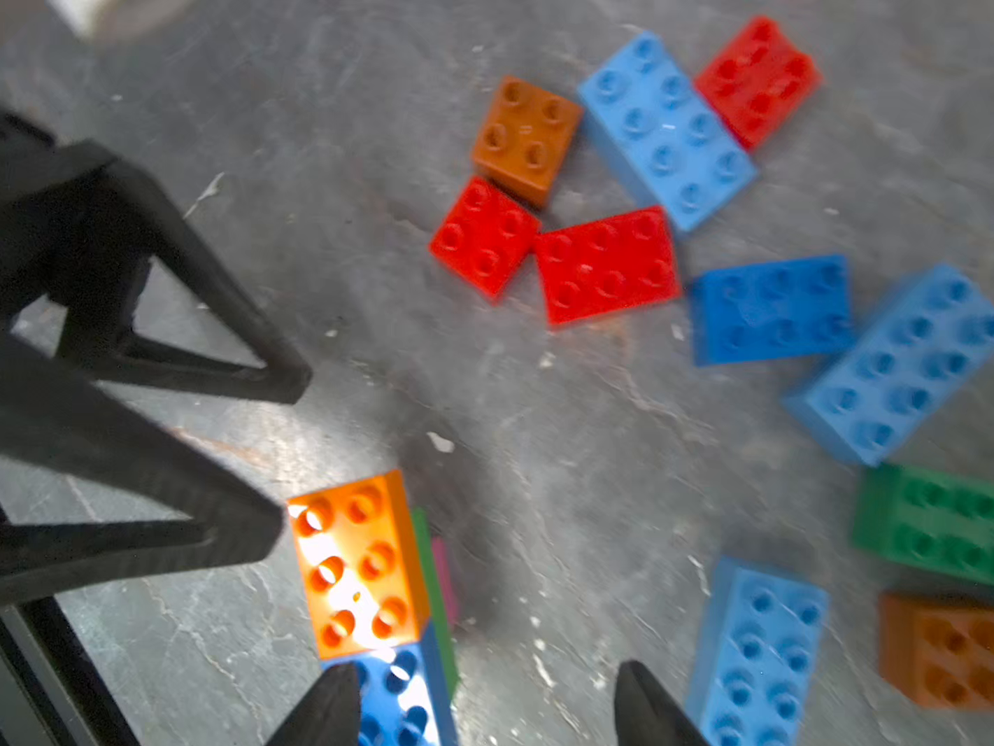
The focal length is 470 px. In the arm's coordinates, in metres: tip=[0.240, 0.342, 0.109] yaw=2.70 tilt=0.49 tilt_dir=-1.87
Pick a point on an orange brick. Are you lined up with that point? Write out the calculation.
Orange brick: pixel (364, 584)
Going straight down, the gripper lands at: (506, 554)
Gap right in the image: about -0.041 m
Gap up in the image: about 0.005 m (as if seen from straight overhead; perspective puts the point's pixel below the landing spot)
Image right, in the arm's axes = (cos(yaw), sin(yaw)) = (cos(2.70), sin(2.70)) = (-0.904, 0.427)
Image up, in the arm's axes = (-sin(yaw), cos(yaw)) = (-0.427, -0.904)
Move = gap right * image right + gap up * image up = -0.041 * (-0.904, 0.427) + 0.005 * (-0.427, -0.904) = (0.035, -0.022) m
Target = tip + move = (0.240, 0.342) + (0.035, -0.022) = (0.275, 0.320) m
Length of the move = sqrt(0.035^2 + (-0.022)^2) = 0.041 m
Lined up (within 0.02 m)? 0.041 >= 0.02, so no
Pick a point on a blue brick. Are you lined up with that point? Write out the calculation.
Blue brick: pixel (662, 141)
Going straight down, the gripper lands at: (506, 554)
Gap right in the image: about 0.055 m
Gap up in the image: about 0.144 m
Image right, in the arm's axes = (cos(yaw), sin(yaw)) = (cos(2.70), sin(2.70)) = (-0.904, 0.427)
Image up, in the arm's axes = (-sin(yaw), cos(yaw)) = (-0.427, -0.904)
Move = gap right * image right + gap up * image up = 0.055 * (-0.904, 0.427) + 0.144 * (-0.427, -0.904) = (-0.111, -0.107) m
Target = tip + move = (0.240, 0.342) + (-0.111, -0.107) = (0.129, 0.235) m
Length of the move = sqrt((-0.111)^2 + (-0.107)^2) = 0.154 m
Lined up (within 0.02 m)? 0.154 >= 0.02, so no
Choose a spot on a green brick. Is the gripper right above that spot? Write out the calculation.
Green brick: pixel (956, 526)
Going straight down, the gripper lands at: (506, 554)
Gap right in the image: about 0.156 m
Gap up in the image: about 0.019 m
Image right, in the arm's axes = (cos(yaw), sin(yaw)) = (cos(2.70), sin(2.70)) = (-0.904, 0.427)
Image up, in the arm's axes = (-sin(yaw), cos(yaw)) = (-0.427, -0.904)
Move = gap right * image right + gap up * image up = 0.156 * (-0.904, 0.427) + 0.019 * (-0.427, -0.904) = (-0.149, 0.049) m
Target = tip + move = (0.240, 0.342) + (-0.149, 0.049) = (0.091, 0.391) m
Length of the move = sqrt((-0.149)^2 + 0.049^2) = 0.157 m
Lined up (within 0.02 m)? 0.157 >= 0.02, so no
